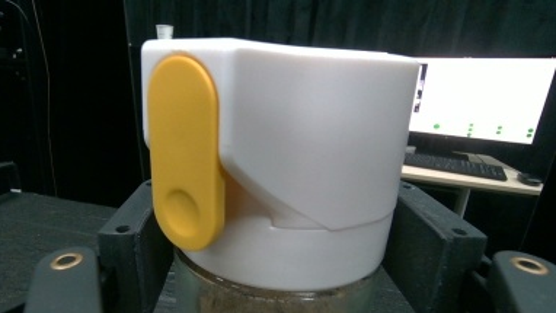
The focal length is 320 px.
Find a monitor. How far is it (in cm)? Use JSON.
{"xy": [482, 95], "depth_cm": 142.8}
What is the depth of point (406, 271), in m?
0.079
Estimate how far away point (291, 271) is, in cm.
6.4
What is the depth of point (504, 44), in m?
1.617
